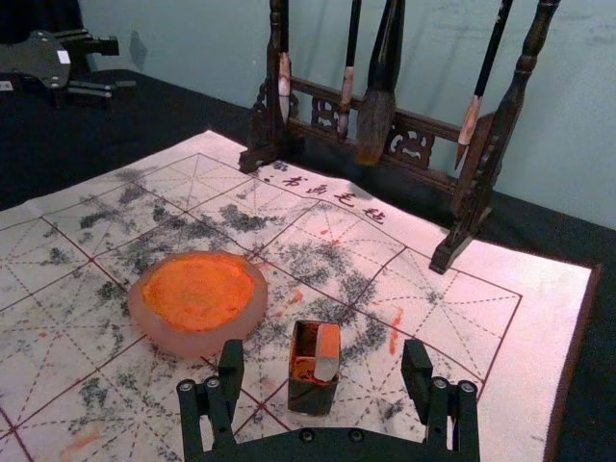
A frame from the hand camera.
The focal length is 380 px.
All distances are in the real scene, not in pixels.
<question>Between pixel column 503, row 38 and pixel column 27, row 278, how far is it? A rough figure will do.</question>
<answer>~49cm</answer>
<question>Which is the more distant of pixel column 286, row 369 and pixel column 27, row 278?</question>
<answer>Pixel column 27, row 278</answer>
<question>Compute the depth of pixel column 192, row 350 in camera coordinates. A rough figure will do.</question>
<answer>~25cm</answer>
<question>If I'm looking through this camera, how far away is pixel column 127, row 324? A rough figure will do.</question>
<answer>~27cm</answer>
